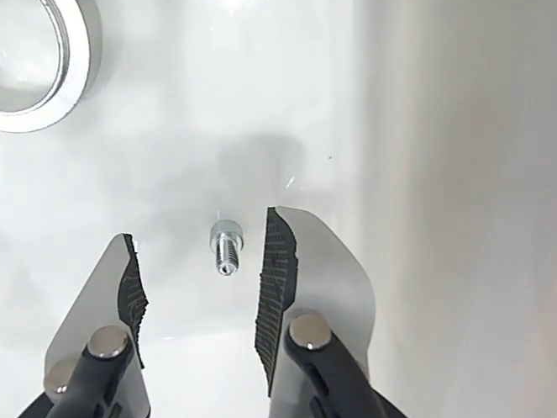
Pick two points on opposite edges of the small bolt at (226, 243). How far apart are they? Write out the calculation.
True span ≈ 2.1 cm
Edges: (226, 219), (226, 275)
Span in pixels = 275 - 219 = 56 px
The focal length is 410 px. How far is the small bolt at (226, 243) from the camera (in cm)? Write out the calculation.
Distance from the camera = focal length * true span / span in pixels = 410 * 2.1 / 56 = 15.4 cm
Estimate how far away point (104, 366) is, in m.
0.081
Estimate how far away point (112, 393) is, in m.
0.077
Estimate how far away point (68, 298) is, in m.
0.173
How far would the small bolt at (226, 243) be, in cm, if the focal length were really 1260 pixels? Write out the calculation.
Distance from the camera = focal length * true span / span in pixels = 1260 * 2.1 / 56 = 47.2 cm
